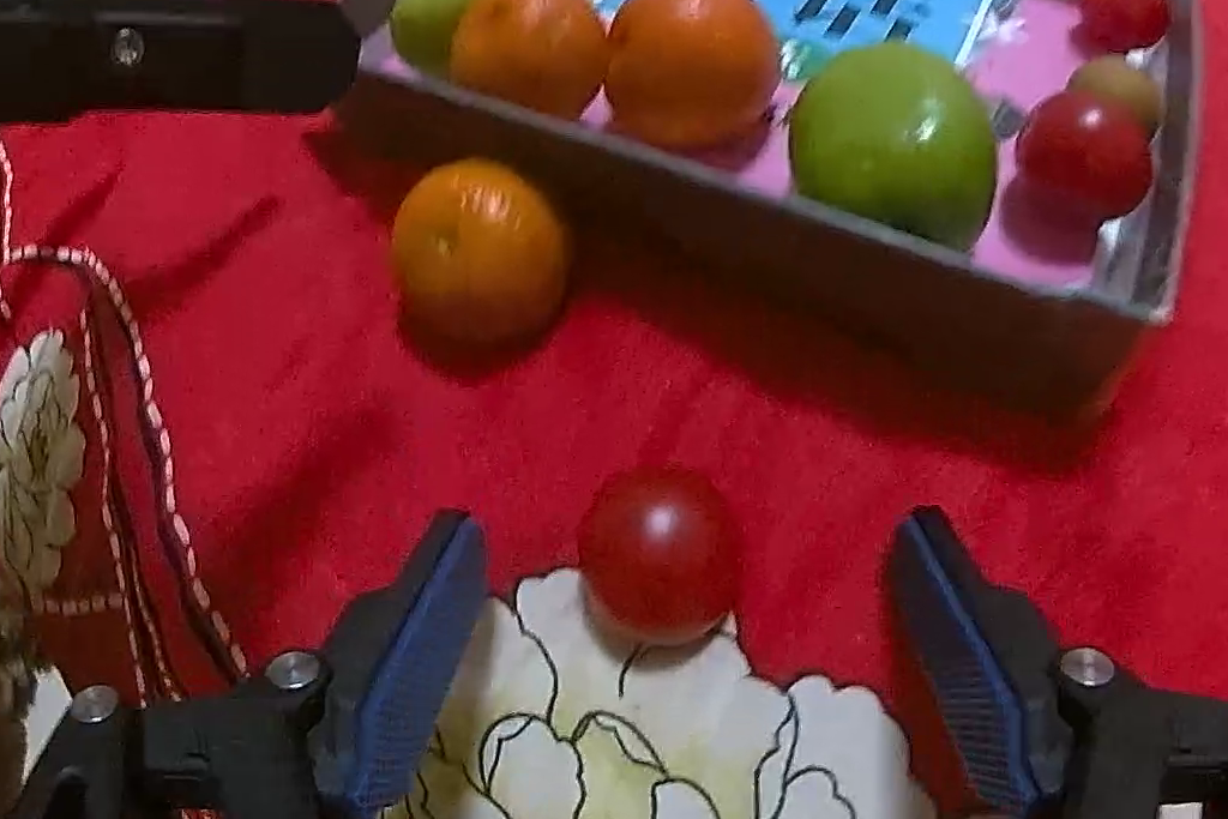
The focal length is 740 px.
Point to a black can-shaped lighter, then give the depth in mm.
I don't see the black can-shaped lighter anywhere in the frame.

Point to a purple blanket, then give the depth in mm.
There isn't a purple blanket in this view.

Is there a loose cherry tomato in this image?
Yes

